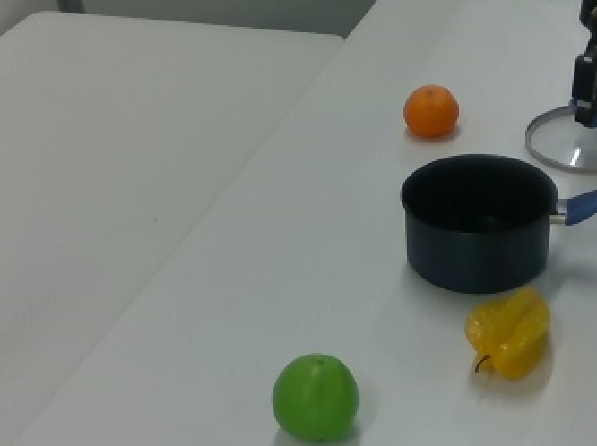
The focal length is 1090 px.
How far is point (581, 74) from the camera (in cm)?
132.5
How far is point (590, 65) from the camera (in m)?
1.310
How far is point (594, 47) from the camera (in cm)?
132.8
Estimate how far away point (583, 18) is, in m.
1.325
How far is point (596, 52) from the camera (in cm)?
132.1
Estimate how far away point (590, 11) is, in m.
1.310
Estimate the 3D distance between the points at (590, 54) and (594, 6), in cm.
5.7
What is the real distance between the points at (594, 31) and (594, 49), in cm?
2.2
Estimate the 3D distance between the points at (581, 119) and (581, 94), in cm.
4.7
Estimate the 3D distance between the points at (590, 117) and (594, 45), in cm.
9.8
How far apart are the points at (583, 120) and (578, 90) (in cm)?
5.5
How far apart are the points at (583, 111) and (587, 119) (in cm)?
1.0
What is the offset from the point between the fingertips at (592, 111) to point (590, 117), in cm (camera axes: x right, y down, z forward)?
-1.0, 1.2, -3.2
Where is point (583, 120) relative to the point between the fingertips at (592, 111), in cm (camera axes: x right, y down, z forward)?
-1.9, 1.6, -3.0
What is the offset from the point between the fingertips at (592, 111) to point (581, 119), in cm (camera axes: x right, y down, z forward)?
-2.1, 1.4, -3.1
